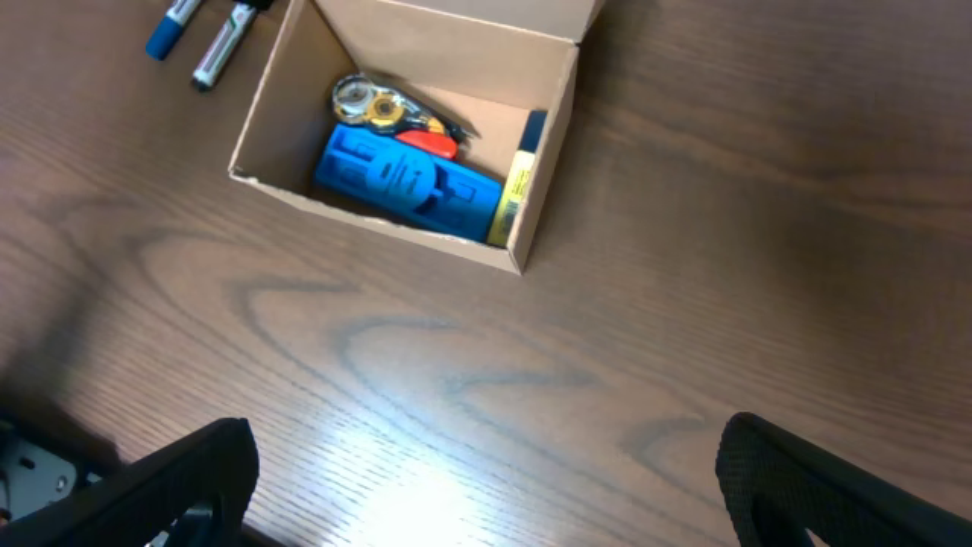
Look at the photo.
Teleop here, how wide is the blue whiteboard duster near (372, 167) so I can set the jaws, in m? approximately 0.05 m
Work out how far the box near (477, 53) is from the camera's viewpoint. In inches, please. approximately 13 in
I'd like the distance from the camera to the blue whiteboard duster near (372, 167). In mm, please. approximately 376 mm
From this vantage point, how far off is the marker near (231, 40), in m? approximately 0.43 m
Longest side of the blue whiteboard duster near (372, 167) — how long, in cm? approximately 14 cm
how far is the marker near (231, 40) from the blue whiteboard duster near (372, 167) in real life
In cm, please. approximately 19 cm
